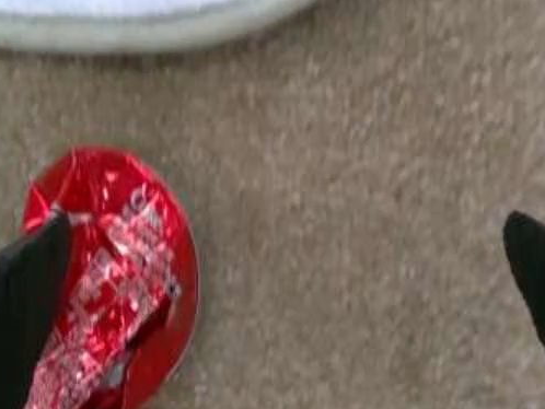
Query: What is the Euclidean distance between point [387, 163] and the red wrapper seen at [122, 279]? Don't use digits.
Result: eight centimetres
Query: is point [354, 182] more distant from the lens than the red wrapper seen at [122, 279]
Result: yes
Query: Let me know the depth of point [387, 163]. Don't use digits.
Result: sixteen centimetres
